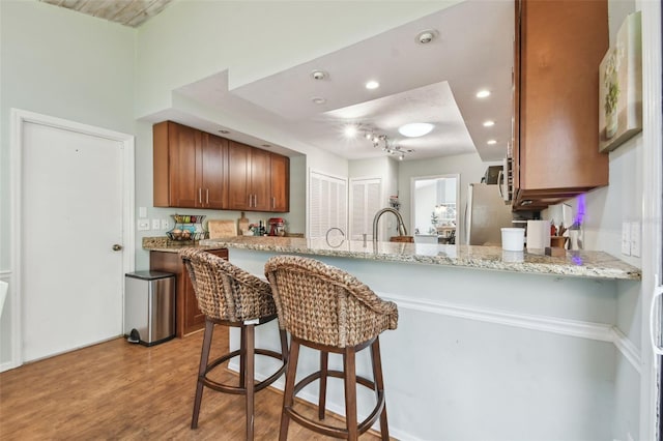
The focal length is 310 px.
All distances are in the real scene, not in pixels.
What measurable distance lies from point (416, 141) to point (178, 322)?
4276 mm

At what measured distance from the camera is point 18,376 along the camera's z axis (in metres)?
2.34

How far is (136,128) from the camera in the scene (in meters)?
3.33

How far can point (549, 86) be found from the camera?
128 cm

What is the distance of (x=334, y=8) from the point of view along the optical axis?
2.01m

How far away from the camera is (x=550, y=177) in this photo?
1282 millimetres

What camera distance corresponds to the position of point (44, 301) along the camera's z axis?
2.72 meters

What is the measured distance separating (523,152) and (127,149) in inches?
141

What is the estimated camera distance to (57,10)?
2.76 meters

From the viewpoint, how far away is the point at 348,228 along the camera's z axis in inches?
252

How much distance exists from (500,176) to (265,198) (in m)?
3.16

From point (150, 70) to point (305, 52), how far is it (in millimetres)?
2070

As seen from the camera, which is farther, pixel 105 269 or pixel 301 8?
pixel 105 269

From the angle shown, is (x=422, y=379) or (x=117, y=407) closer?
(x=422, y=379)

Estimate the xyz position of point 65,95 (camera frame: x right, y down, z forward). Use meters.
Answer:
(-2.43, -1.14, 2.82)

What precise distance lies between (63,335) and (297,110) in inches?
118

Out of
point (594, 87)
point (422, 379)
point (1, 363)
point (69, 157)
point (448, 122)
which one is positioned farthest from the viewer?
point (448, 122)

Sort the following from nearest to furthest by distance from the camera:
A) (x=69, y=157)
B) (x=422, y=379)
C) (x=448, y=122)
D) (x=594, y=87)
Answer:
(x=594, y=87), (x=422, y=379), (x=69, y=157), (x=448, y=122)

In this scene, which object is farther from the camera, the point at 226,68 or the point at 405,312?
the point at 226,68

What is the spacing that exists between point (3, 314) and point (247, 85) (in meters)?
2.67

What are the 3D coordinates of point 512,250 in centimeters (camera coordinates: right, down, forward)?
(81, 13, 139)

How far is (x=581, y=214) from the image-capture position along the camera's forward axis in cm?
153

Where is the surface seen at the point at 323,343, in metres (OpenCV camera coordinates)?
(-0.03, 0.48, 1.20)
